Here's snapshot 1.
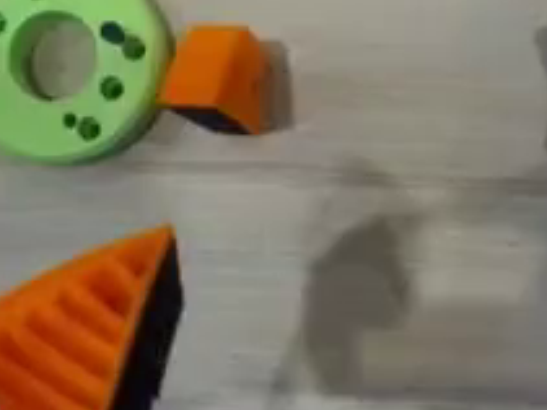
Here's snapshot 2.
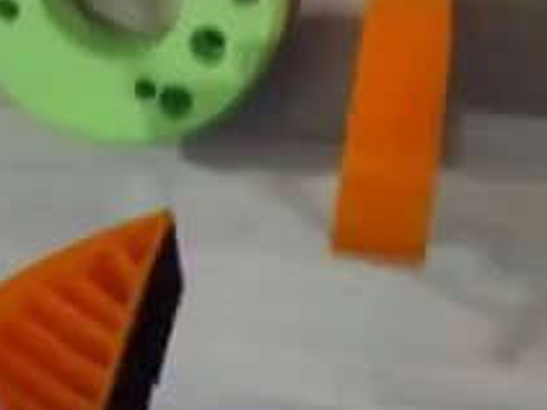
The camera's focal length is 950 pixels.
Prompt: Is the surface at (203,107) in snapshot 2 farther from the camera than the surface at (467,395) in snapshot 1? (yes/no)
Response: No

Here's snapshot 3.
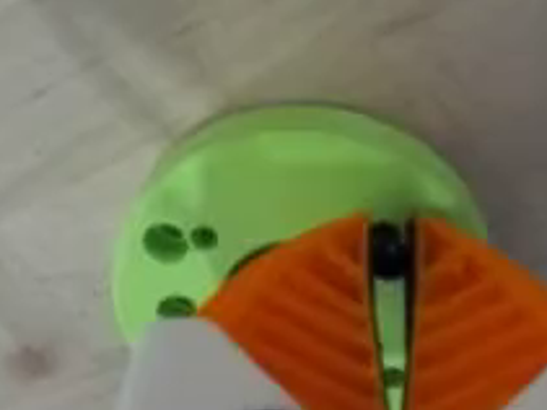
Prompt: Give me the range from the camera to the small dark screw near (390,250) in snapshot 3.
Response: 0.209 metres

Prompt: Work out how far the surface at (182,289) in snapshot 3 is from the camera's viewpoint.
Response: 0.227 metres

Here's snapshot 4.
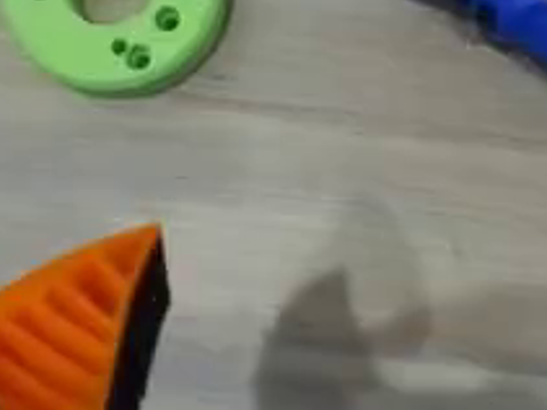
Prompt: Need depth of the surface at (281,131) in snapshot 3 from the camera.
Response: 0.202 metres

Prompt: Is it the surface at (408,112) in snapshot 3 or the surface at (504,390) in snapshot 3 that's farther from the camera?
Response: The surface at (408,112) in snapshot 3

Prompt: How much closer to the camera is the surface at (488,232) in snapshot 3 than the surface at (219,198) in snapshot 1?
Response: 0.190 metres

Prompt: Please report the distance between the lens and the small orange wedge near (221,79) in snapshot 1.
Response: 0.335 metres

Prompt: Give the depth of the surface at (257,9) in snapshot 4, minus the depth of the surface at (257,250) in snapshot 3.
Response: 0.186 metres

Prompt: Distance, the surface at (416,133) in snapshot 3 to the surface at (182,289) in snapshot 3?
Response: 0.066 metres

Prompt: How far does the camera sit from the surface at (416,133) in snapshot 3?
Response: 0.215 metres

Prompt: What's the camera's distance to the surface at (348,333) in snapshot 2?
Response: 0.307 metres

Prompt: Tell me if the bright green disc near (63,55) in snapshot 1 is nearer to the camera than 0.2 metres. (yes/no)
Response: No

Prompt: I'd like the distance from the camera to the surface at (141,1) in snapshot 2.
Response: 0.265 metres

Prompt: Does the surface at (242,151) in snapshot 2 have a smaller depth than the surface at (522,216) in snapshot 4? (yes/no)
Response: Yes

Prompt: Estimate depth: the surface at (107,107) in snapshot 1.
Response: 0.403 metres

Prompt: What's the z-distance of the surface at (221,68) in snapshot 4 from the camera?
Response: 0.398 metres

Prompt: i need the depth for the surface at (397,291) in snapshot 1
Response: 0.401 metres

